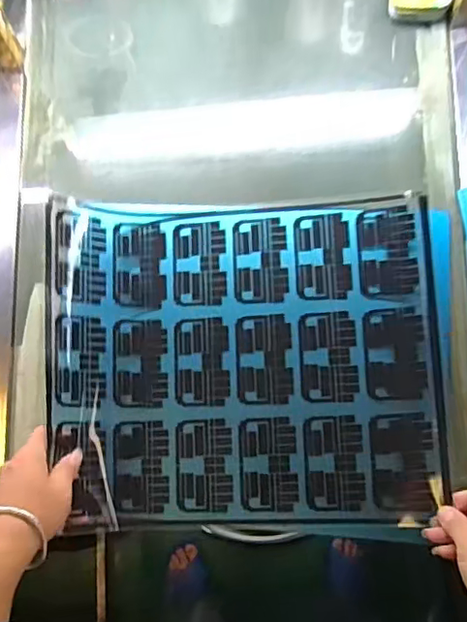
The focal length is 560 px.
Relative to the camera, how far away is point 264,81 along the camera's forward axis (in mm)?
659

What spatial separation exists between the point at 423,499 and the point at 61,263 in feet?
1.349

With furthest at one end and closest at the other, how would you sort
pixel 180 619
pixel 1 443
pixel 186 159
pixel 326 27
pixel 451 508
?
pixel 180 619
pixel 326 27
pixel 186 159
pixel 1 443
pixel 451 508

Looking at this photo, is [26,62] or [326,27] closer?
[26,62]

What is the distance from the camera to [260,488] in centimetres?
53.7

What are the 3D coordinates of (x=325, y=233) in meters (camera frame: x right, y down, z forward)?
(0.093, -0.076, 0.604)

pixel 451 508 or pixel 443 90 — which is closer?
pixel 451 508

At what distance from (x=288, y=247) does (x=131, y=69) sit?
27.7cm

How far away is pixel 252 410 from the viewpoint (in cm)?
55.8

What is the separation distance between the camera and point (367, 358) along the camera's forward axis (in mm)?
567

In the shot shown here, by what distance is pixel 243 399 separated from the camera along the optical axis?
0.561m

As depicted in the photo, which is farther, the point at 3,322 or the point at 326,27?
the point at 326,27

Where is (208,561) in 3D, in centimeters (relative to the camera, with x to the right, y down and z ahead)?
(-5.5, 56.4, 119.9)

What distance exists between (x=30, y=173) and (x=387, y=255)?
1.298ft

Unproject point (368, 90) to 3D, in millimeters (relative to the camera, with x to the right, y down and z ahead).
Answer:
(143, -232, 655)

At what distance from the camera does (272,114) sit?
2.124ft

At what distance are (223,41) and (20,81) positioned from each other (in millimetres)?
233

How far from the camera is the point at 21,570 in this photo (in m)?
0.412

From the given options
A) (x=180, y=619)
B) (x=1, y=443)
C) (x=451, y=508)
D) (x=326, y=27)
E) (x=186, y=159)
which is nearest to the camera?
(x=451, y=508)

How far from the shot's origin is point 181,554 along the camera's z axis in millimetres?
1195

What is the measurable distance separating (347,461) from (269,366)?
0.392 feet

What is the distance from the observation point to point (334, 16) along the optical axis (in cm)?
75.7

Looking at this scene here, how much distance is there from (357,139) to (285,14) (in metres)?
0.242
